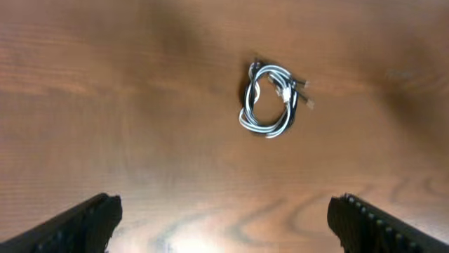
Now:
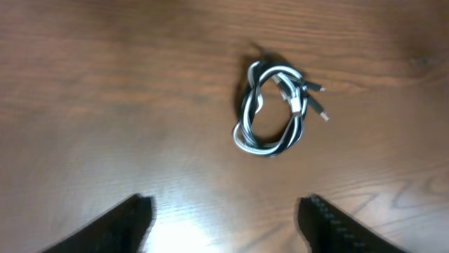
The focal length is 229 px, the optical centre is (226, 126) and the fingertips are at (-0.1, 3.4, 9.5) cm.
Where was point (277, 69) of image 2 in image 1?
[270, 67]
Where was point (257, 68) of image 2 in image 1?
[255, 67]
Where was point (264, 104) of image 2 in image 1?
[262, 96]
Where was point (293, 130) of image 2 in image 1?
[287, 116]
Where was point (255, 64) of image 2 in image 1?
[253, 64]
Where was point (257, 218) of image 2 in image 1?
[260, 190]
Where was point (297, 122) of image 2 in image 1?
[289, 111]
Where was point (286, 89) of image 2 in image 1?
[278, 85]
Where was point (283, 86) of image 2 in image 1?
[276, 84]
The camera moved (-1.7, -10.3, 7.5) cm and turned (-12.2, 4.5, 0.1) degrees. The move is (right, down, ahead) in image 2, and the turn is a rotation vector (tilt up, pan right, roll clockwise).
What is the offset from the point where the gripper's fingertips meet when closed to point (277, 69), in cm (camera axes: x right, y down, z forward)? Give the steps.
Same point in image 1: (270, 67)
Lens distortion: small
Corrected for the turn = (270, 67) rotated by (12.2, -4.5, -0.1) degrees = (254, 12)
Shift in y = 12 − 69 = -57 px
Pixels from centre = 12 − 126 = -114 px
Depth = (focal length × move down − pixels from centre × move ahead) ÷ shift = (229 × (-10.3) − (-114) × 7.5) ÷ (-57) = (-2358.7 − (-855)) ÷ (-57) = -1503.7 ÷ (-57) = 26.4 cm
Right of the camera = (x − centre x) × depth ÷ focal length = (277 − 226) × 26.4 ÷ 229 = 5.9 cm
Down from the camera = (y − centre y) × depth ÷ focal length = (69 − 126) × 26.4 ÷ 229 = -6.6 cm
Offset = (right, down, depth) − fingertips = (5.9, -6.6, 26.4) − (-0.1, 3.4, 9.5) = (6.0, -10.0, 16.9) cm
Would the fingertips close on that exact spot? no
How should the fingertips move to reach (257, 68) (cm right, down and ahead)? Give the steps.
Same point in image 1: (255, 67)
Lens distortion: small
Corrected for the turn = (255, 67) rotated by (12.2, -4.5, -0.1) degrees = (238, 12)
Shift in y = 12 − 68 = -56 px
Pixels from centre = 12 − 126 = -114 px
Depth = (focal length × move down − pixels from centre × move ahead) ÷ shift = (229 × (-10.3) − (-114) × 7.5) ÷ (-56) = (-2358.7 − (-855)) ÷ (-56) = -1503.7 ÷ (-56) = 26.9 cm
Right of the camera = (x − centre x) × depth ÷ focal length = (257 − 226) × 26.9 ÷ 229 = 3.6 cm
Down from the camera = (y − centre y) × depth ÷ focal length = (68 − 126) × 26.9 ÷ 229 = -6.8 cm
Offset = (right, down, depth) − fingertips = (3.6, -6.8, 26.9) − (-0.1, 3.4, 9.5) = (3.7, -10.2, 17.4) cm
Would the fingertips close on that exact spot? no
